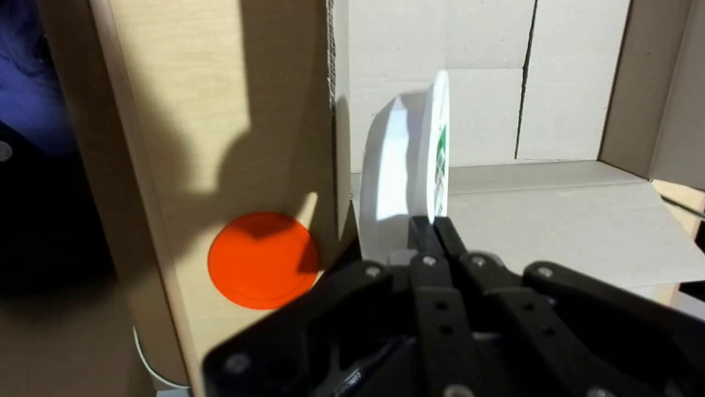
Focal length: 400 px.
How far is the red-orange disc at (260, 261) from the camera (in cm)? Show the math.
True span ≈ 15.6 cm
Edges: (217, 288), (309, 232)
Span in the image = √((309 − 217)² + (288 − 232)²) = 108 px
Depth = focal length × true span ÷ span in the image = 400 × 15.6 ÷ 108 = 57.8 cm
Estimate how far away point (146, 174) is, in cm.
52.6
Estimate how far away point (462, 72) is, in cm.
51.8
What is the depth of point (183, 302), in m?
0.604
